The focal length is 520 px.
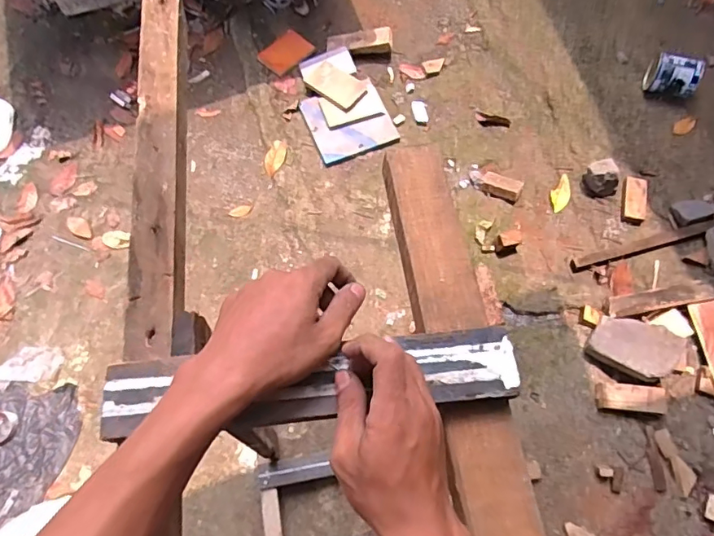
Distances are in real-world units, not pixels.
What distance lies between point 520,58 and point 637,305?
865mm

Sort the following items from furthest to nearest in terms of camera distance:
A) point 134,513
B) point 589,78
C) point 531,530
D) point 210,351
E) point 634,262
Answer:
point 589,78
point 634,262
point 531,530
point 210,351
point 134,513

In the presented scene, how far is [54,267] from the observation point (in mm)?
1519

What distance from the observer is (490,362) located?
16.10 inches

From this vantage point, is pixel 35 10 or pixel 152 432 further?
pixel 35 10

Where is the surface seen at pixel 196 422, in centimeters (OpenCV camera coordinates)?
(-9.7, 9.3, 31.5)

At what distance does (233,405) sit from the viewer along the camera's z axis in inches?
12.87

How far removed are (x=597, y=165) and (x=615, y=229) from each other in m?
0.19

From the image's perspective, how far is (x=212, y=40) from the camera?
5.907 feet

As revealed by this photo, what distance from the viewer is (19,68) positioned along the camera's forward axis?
70.79 inches

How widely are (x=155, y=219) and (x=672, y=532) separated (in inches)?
52.66

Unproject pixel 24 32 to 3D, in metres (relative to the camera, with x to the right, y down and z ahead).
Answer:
(-1.190, -0.842, 1.856)

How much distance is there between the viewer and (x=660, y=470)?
1.25 metres

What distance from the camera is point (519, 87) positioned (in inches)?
64.81

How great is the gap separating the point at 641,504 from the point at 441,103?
123.3 cm

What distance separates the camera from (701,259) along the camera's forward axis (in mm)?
1388

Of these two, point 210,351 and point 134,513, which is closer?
point 134,513

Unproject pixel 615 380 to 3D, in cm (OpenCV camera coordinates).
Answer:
(64.7, 28.1, 130.1)

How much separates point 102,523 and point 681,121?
1.79m

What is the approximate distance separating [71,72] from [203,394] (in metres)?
1.86

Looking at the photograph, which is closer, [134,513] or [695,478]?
[134,513]

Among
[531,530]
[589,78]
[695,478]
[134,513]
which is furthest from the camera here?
[589,78]

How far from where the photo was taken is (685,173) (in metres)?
1.50
